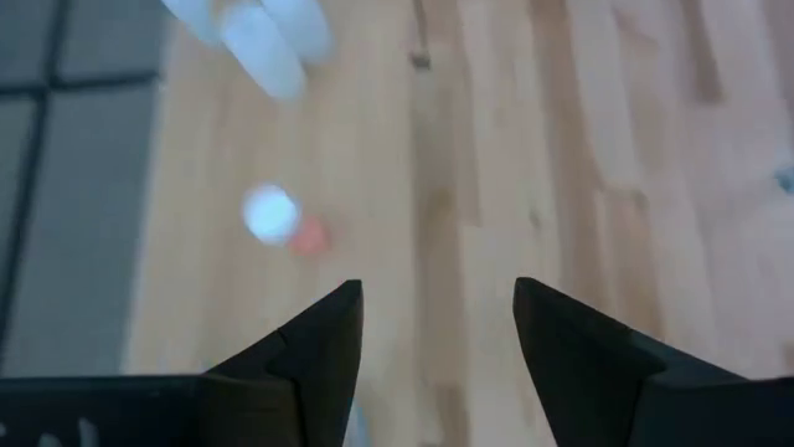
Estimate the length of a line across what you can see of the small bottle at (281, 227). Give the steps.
Real span ≈ 2.5 cm
Edges: (268, 244), (299, 206)
Span in pixels = sqrt((299 - 268)^2 + (244 - 206)^2) = 49 px
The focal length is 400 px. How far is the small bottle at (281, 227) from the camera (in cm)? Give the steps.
Distance = focal length * real span / span in pixels = 400 * 2.5 / 49 = 20.4 cm
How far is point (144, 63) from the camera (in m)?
1.624
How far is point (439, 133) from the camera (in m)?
0.427
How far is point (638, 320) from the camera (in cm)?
35.5
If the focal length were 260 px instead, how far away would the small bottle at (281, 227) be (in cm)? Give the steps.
Distance = focal length * real span / span in pixels = 260 * 2.5 / 49 = 13.3 cm
